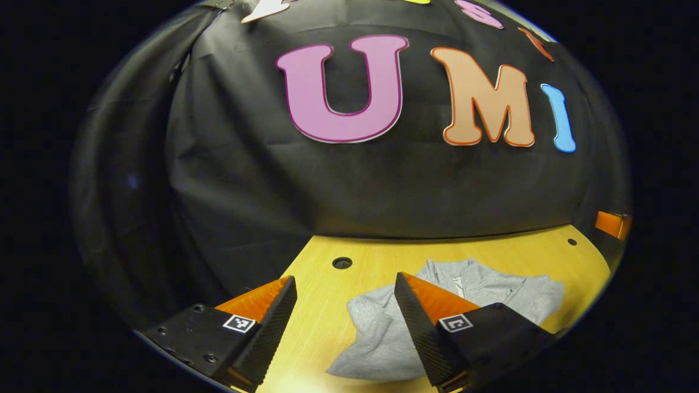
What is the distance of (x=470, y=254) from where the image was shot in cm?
43.6

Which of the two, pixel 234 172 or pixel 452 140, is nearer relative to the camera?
pixel 452 140

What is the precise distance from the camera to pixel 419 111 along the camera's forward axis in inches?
14.76

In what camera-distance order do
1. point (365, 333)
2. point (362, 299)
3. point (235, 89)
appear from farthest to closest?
point (235, 89) > point (362, 299) > point (365, 333)

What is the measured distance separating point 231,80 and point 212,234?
0.541 m

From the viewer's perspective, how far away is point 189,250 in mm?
456

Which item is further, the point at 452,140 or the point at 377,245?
the point at 377,245

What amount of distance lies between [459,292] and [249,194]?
0.605 meters

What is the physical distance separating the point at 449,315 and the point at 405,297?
0.044 meters

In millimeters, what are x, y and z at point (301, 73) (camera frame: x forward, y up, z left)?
(369, 344, 117)

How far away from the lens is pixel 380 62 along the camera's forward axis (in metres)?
0.333

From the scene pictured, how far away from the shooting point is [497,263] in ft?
1.207

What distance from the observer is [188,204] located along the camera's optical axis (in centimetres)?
45.6

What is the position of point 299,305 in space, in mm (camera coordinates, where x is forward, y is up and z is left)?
(340, -268, 106)

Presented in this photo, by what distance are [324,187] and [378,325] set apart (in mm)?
380

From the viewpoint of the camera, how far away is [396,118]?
387 millimetres

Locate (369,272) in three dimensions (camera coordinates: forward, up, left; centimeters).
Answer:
(43.7, -21.4, -5.0)

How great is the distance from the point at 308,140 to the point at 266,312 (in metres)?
0.433

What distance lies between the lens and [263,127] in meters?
0.431

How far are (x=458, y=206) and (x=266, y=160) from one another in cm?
53.2

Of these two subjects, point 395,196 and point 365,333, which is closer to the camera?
point 365,333

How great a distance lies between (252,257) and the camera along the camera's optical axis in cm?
55.0

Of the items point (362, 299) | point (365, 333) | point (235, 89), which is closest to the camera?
point (365, 333)
